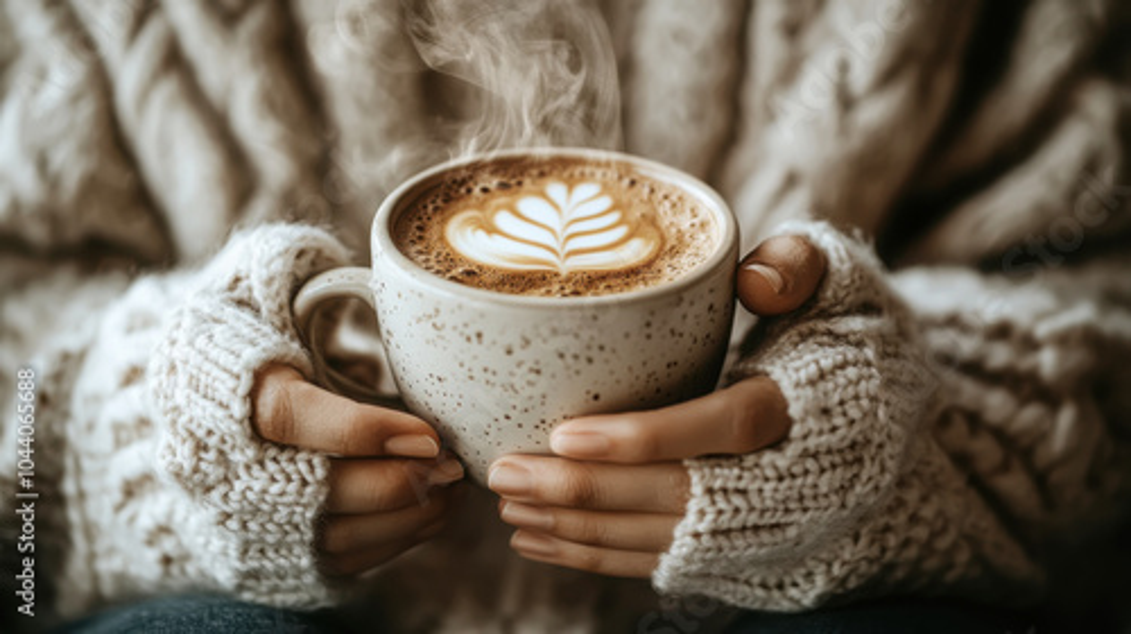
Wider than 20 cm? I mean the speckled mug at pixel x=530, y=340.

no

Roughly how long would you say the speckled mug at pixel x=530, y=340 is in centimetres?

about 13.3 cm

